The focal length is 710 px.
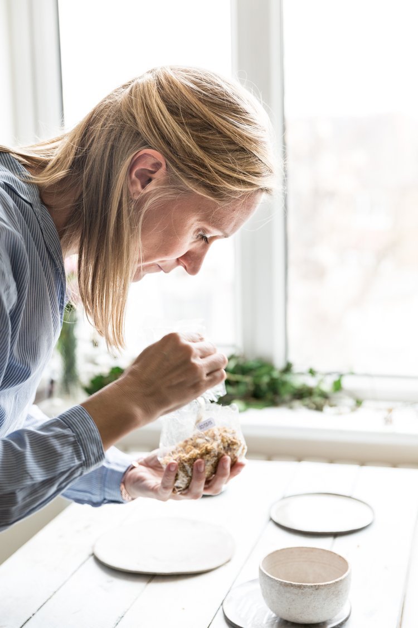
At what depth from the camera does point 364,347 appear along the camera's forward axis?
225cm

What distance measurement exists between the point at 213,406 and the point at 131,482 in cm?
20

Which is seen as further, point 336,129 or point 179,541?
point 336,129

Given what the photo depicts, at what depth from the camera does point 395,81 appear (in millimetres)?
2080

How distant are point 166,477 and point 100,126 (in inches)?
21.8

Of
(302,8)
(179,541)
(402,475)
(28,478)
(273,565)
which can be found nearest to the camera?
(28,478)

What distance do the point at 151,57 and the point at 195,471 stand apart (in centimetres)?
154

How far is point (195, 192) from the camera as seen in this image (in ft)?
3.45

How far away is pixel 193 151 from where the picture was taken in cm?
101

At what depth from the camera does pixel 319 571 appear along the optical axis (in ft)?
3.46

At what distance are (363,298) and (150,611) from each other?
1.39m

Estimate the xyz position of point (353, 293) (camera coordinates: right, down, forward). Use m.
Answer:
(0.46, -0.06, 2.22)

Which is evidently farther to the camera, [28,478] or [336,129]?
[336,129]

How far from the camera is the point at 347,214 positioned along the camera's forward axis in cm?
220

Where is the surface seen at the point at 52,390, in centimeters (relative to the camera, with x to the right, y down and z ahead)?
(-52, 25, 234)

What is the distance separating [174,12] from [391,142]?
2.57 ft

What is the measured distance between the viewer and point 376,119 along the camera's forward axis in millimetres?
2121

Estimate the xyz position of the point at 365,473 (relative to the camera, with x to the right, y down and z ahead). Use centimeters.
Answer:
(36, 37, 163)

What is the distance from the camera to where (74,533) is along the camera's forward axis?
1.34 metres

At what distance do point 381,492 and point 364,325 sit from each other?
815mm

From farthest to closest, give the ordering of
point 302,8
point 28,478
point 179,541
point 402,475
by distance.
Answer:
1. point 302,8
2. point 402,475
3. point 179,541
4. point 28,478

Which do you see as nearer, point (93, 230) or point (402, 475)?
point (93, 230)

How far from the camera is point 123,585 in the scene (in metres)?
1.13
